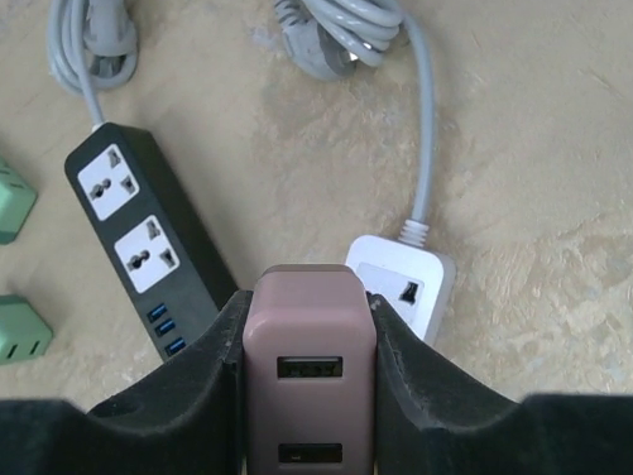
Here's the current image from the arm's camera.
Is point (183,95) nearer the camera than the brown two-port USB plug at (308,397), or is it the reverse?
The brown two-port USB plug at (308,397)

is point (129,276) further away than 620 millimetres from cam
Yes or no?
No

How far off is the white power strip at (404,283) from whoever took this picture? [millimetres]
Approx. 261 millimetres

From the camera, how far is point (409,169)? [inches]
Approx. 11.6 inches

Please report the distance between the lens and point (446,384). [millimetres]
Approx. 85 millimetres

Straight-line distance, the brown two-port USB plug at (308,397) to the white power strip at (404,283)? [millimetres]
Approx. 164 millimetres

